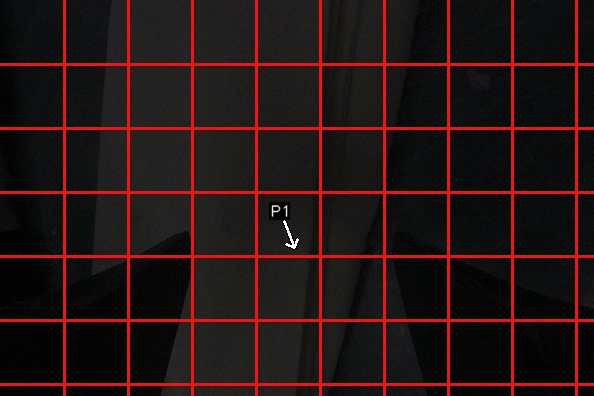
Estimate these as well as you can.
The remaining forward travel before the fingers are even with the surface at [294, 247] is 1.0 centimetres.
